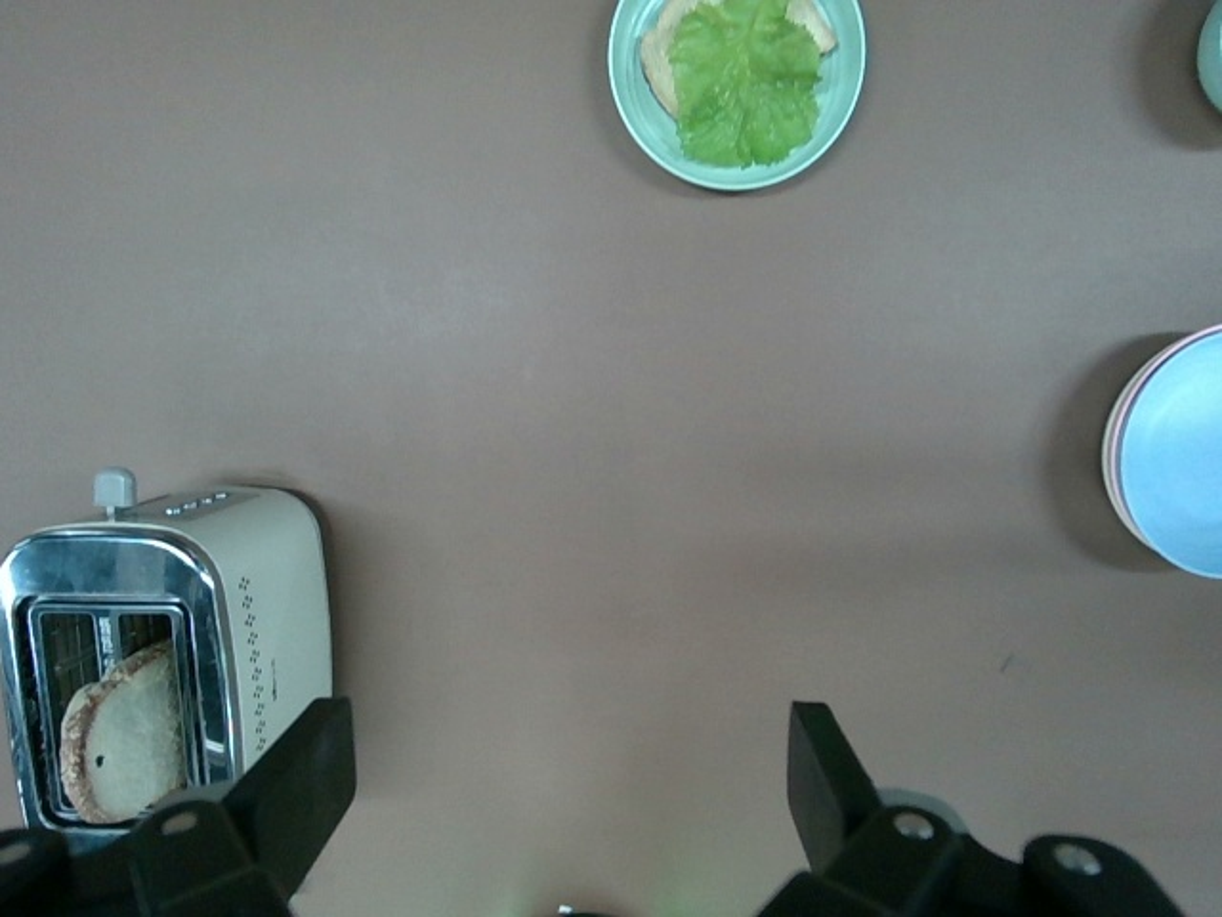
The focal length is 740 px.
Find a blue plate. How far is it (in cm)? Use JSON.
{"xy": [1169, 467], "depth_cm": 61.0}
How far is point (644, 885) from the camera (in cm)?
68.7
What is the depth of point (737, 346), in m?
0.619
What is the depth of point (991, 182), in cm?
59.9
